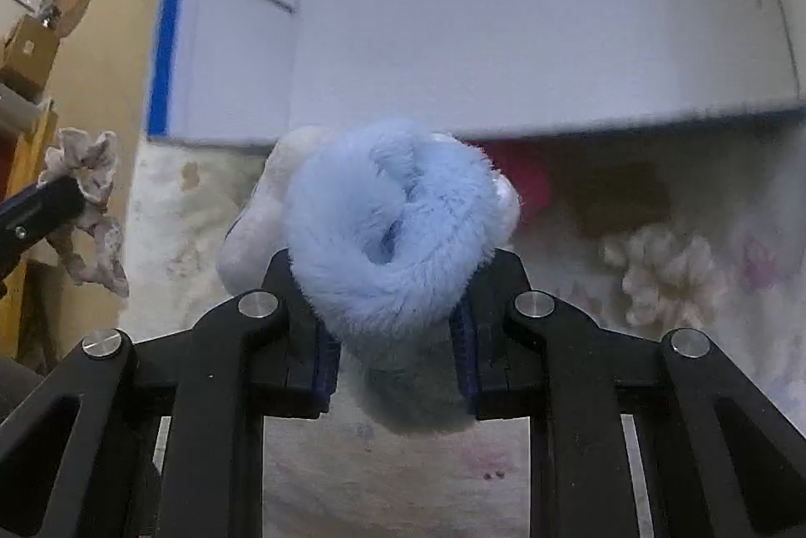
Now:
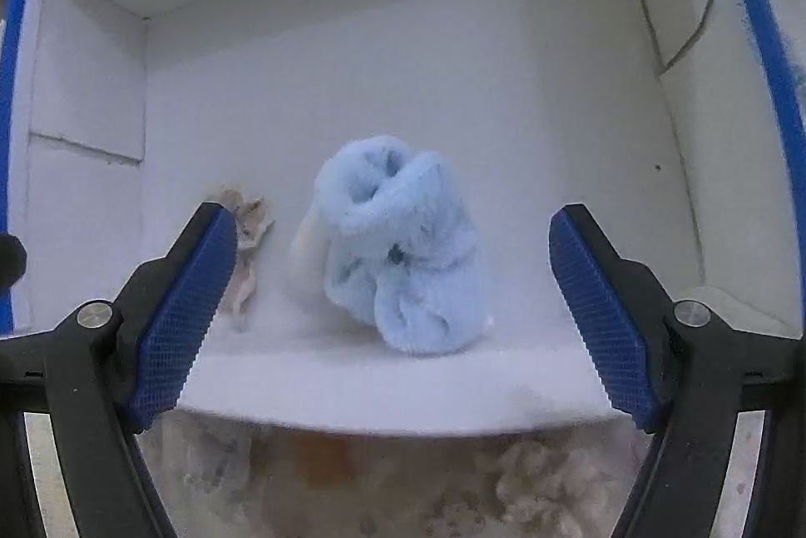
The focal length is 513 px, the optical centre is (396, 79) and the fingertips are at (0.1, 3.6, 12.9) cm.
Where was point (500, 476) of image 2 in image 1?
[627, 270]
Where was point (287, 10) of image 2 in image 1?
out of view
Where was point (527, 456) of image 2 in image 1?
[654, 243]
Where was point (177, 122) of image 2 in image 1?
out of view
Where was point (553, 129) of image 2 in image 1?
out of view
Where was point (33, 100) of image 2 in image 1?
out of view
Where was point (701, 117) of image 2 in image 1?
out of view
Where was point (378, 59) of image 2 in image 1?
out of view
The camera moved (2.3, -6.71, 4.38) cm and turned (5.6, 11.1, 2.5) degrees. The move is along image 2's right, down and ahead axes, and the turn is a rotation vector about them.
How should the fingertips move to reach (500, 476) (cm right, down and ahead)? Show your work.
Match in image 1: (627, 270)
Lens distortion: too large to triangulate
Depth ≈ 16.8 cm
Right of the camera ≈ 4.5 cm
Down from the camera ≈ 17.0 cm
Offset = (right, down, depth) − fingertips = (4.5, 17.0, 16.8) − (0.1, 3.6, 12.9) = (4.4, 13.4, 3.9) cm
Is that point where the fingertips would close? no
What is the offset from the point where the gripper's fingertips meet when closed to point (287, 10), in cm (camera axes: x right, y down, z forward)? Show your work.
Match in image 1: out of view, so can't triangulate
Depth ≈ 30.9 cm
Right of the camera ≈ -6.7 cm
Down from the camera ≈ -4.3 cm
Offset = (right, down, depth) − fingertips = (-6.7, -4.3, 30.9) − (0.1, 3.6, 12.9) = (-6.8, -7.9, 18.0) cm
Is that point where the fingertips would close? no
